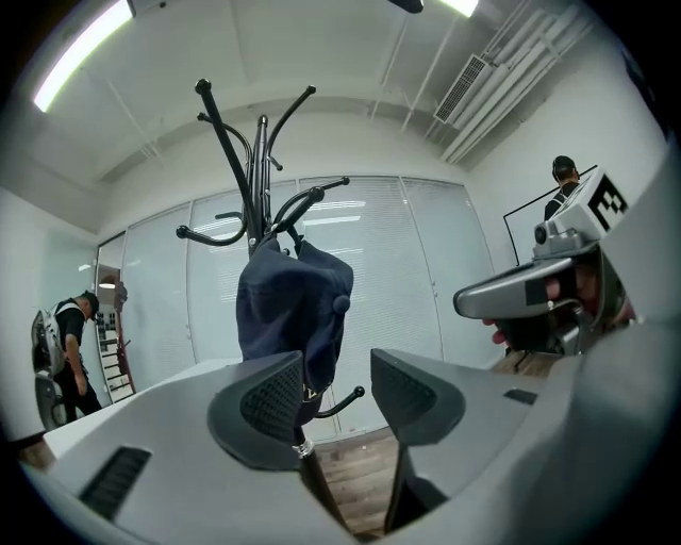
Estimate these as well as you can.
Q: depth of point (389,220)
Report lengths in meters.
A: About 1.421 meters
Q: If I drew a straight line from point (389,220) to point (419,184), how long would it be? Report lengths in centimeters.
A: About 68.3 centimeters
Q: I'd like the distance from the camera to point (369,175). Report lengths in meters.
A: About 1.488 meters
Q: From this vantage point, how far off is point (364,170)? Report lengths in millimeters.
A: About 1491 millimeters
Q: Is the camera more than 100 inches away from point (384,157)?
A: Nope
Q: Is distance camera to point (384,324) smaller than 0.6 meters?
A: Nope
